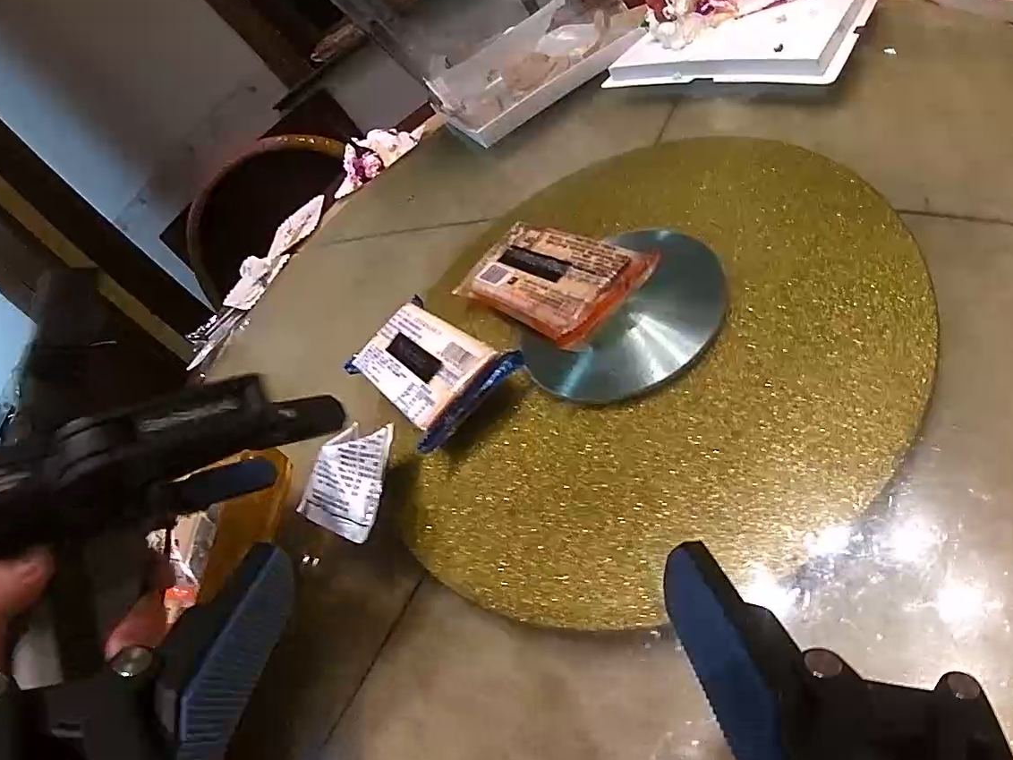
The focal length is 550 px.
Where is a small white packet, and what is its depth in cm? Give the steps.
Pixel: (351, 482)
Edges: (330, 531), (365, 435)
Size in pixels = sqrt((365 - 330)^2 + (531 - 435)^2) = 102 px
Real size ≈ 5.5 cm
Depth = focal length * real size / size in pixels = 550 * 5.5 / 102 = 29.7 cm
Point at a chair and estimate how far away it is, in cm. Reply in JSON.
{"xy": [266, 192], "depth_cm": 152.9}
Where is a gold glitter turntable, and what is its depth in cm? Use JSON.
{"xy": [749, 442], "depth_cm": 20.3}
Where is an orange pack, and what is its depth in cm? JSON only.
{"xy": [557, 281], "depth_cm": 28.3}
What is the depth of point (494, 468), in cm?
27.4
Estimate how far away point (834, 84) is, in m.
0.30
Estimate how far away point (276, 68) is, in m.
1.27
